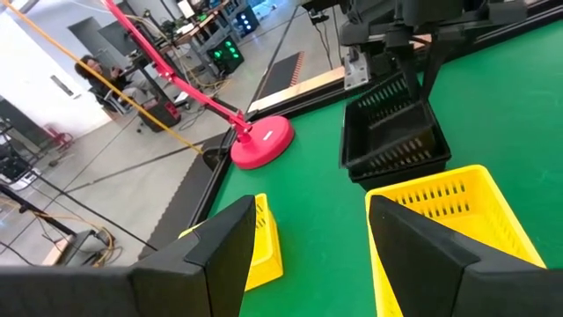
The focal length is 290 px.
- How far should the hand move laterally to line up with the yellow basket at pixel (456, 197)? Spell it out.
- right: seventeen centimetres
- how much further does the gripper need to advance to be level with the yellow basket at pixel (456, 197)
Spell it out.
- seventeen centimetres
